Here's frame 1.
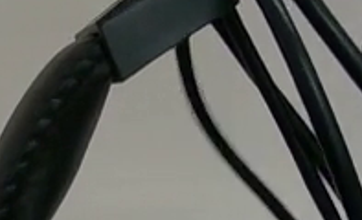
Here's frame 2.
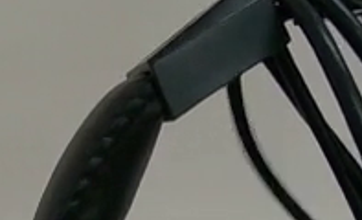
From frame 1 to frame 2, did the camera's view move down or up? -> Up
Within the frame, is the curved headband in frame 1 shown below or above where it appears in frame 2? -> Above
